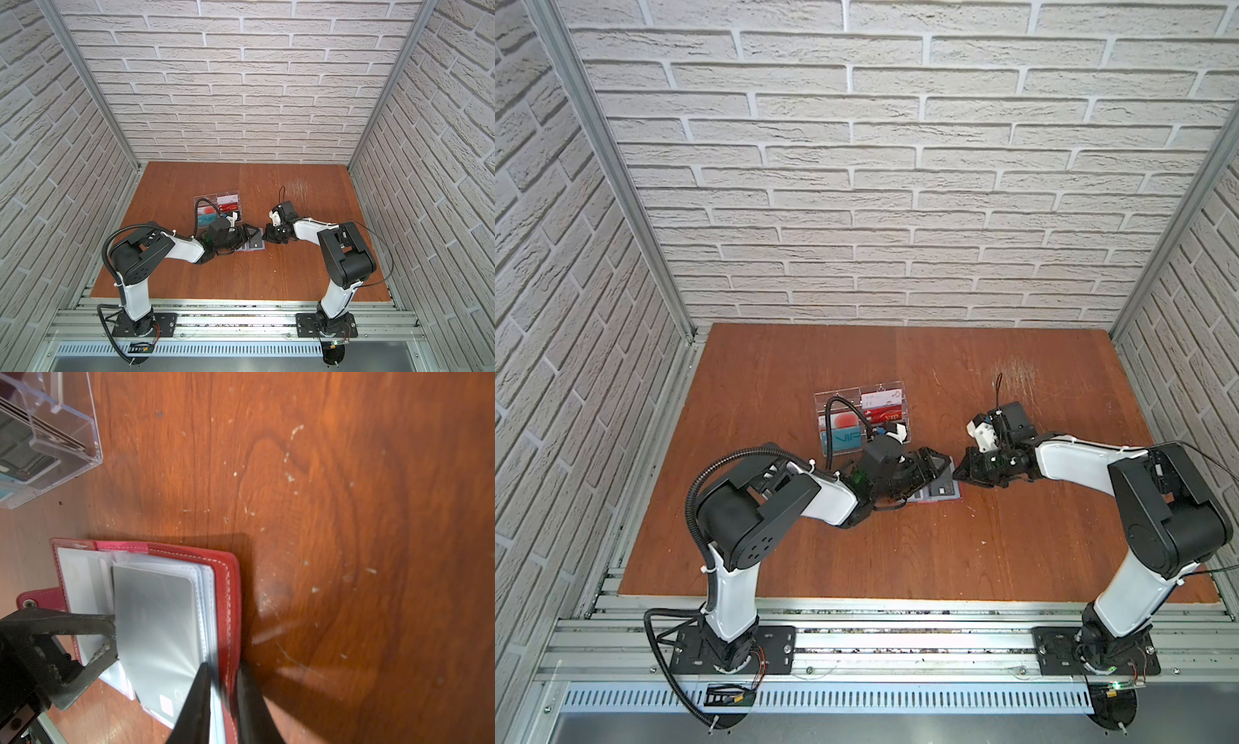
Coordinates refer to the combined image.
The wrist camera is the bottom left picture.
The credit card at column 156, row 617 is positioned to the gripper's left.
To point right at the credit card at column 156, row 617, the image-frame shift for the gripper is up.
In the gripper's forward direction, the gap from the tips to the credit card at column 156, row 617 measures 1.7 cm.
